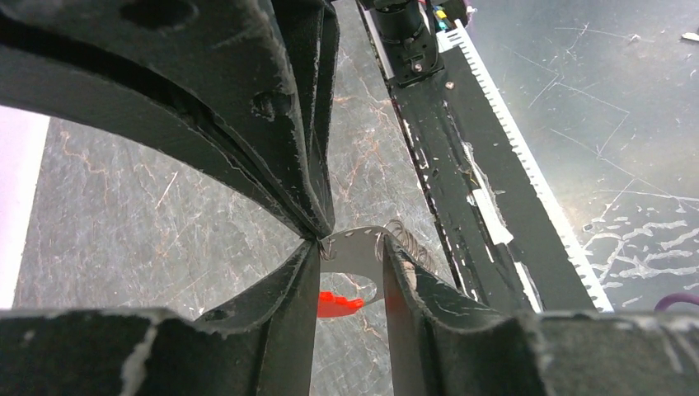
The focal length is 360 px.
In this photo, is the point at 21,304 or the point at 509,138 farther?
the point at 21,304

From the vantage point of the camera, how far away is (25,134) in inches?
28.94

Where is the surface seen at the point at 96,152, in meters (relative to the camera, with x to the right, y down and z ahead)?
(-0.495, -0.090, 0.673)

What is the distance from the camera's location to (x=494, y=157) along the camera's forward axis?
43.0cm

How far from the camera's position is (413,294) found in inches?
3.43

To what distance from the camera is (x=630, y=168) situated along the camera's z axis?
380mm

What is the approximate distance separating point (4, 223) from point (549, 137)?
35.70 inches

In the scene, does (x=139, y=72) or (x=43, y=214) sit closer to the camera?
(x=139, y=72)

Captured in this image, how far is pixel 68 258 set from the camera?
23.24 inches

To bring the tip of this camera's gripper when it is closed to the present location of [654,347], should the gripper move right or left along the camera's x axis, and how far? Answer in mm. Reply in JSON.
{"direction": "right", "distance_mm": 28}

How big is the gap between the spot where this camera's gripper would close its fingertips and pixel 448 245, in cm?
28.6

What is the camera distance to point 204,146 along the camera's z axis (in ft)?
0.269

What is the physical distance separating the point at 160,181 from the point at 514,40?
58.5 cm

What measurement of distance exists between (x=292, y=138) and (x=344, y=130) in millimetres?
440

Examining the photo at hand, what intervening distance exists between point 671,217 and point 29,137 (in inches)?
42.50

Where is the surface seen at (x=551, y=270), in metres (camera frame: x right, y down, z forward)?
(0.204, 0.074, 0.368)

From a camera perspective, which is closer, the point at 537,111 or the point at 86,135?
the point at 537,111

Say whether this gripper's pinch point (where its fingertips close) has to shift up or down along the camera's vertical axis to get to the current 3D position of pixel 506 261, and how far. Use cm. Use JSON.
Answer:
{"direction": "down", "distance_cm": 4.9}

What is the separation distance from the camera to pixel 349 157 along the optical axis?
1.625 feet

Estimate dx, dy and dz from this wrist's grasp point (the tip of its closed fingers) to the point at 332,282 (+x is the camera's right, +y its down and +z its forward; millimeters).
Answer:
(-26, 83, 287)

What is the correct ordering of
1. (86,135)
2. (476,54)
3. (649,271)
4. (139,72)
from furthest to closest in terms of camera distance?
(86,135), (476,54), (649,271), (139,72)

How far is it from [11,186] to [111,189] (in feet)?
0.779

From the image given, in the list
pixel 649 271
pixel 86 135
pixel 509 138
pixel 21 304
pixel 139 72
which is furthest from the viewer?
pixel 86 135

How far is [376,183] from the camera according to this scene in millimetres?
468

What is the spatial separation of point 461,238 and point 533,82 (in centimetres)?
22.6

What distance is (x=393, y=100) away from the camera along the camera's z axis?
1.671 ft

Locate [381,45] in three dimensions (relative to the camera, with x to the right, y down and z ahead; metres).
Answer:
(0.040, -0.238, 0.551)
